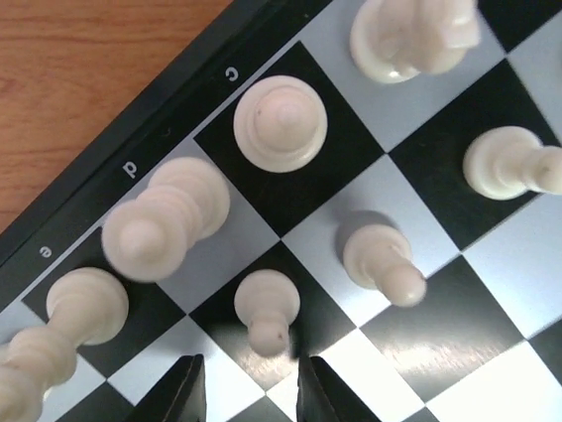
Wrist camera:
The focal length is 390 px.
gripper cam: up or down to line up with the cream-white pawn at (x=507, y=163)? Reply in plain English.
Shift up, then it points at the cream-white pawn at (x=507, y=163).
How far left or right should I steer the arm to line up with the board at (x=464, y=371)? Reply in plain English.
5.7 cm right, roughly.
In order to align with the cream-white pawn at (x=507, y=163), should the arm translate left or right? Reply in plain English.
Right.
